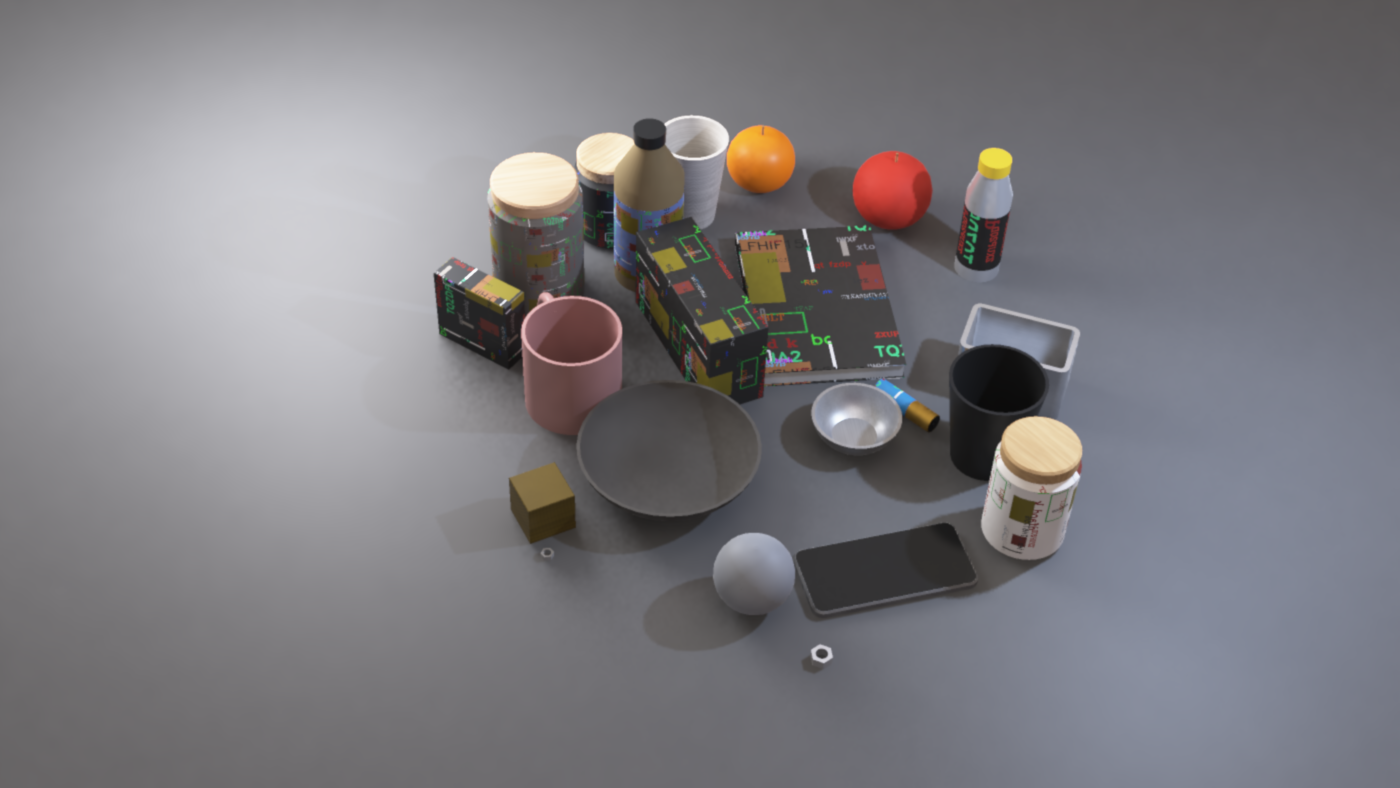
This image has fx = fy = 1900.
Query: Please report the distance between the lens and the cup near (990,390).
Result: about 1.68 meters
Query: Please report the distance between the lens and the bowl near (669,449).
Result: about 1.68 meters
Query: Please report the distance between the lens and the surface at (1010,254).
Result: about 1.88 meters
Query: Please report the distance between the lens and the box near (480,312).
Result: about 1.72 meters
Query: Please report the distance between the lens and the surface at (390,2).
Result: about 2.15 meters
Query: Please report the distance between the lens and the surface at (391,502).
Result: about 1.63 meters
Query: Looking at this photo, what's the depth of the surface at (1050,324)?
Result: about 1.72 meters
